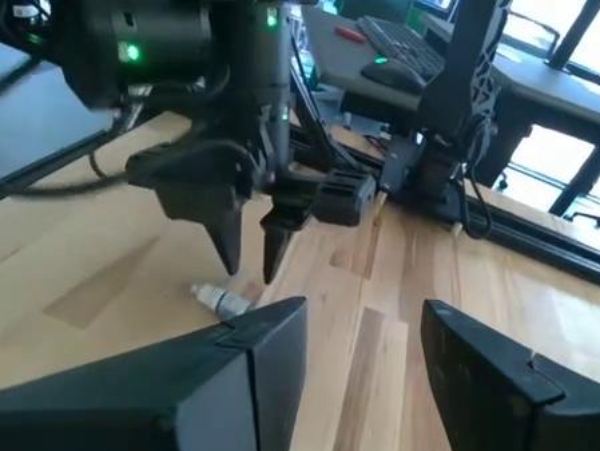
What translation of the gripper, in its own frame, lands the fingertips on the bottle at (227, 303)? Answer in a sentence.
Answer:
Go 9.1 cm to the left, 11.1 cm down and 20.7 cm forward.
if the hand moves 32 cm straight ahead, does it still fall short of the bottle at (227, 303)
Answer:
no
